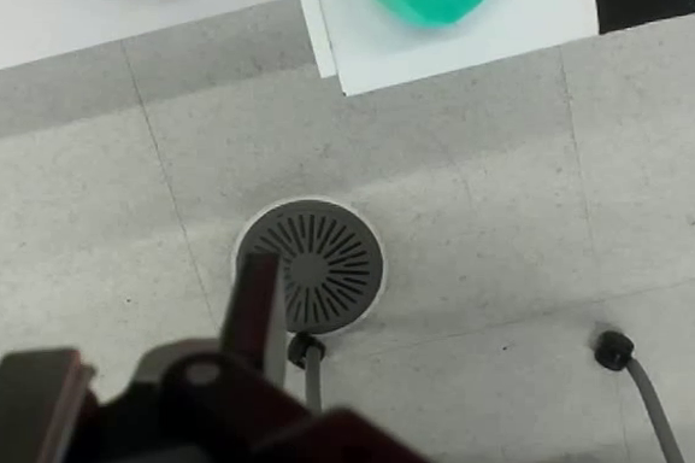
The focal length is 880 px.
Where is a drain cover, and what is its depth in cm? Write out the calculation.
Location: (324, 244)
Edges: (276, 207), (358, 318)
Size in the image = √((358 − 276)² + (318 − 207)²) = 138 px
Physical size ≈ 21.4 cm
Depth = focal length × physical size ÷ size in the image = 880 × 21.4 ÷ 138 = 136.5 cm
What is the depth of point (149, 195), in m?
1.308
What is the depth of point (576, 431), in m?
1.470
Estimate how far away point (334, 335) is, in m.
1.395
